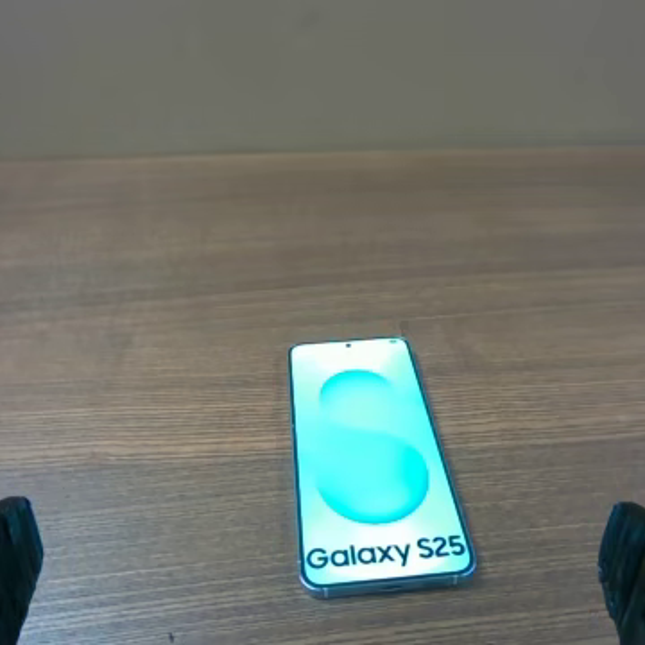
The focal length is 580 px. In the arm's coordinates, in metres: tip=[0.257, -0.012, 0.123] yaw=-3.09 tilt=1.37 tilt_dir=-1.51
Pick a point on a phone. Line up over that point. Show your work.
Phone: pixel (384, 531)
Going straight down, the gripper lands: below the image
Offset right in the image ≈ 0.022 m
Offset up in the image ≈ 0.081 m
Image right, in the arm's axes = (cos(yaw), sin(yaw)) = (cos(-3.09), sin(-3.09)) = (-0.999, -0.052)
Image up, in the arm's axes = (-sin(yaw), cos(yaw)) = (0.052, -0.999)
Move = offset right × image right + offset up × image up = 0.022 × (-0.999, -0.052) + 0.081 × (0.052, -0.999) = (-0.018, -0.082) m
New position = tip + move = (0.257, -0.012) + (-0.018, -0.082) = (0.239, -0.094) m
Length of the move = √((-0.018)² + (-0.082)²) = 0.084 m
Lined up before moving (within 0.02 m)? 0.084 ≥ 0.02, so no
